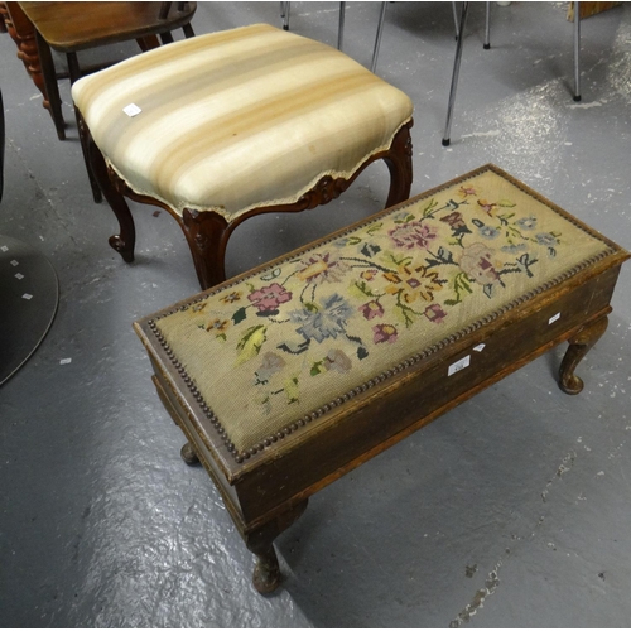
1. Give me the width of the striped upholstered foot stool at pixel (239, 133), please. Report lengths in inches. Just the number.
24.4
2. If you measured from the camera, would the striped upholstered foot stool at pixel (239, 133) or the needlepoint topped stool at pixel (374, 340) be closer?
needlepoint topped stool
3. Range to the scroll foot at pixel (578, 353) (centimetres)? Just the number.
181.5
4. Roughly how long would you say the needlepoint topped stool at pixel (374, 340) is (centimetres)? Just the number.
72.6
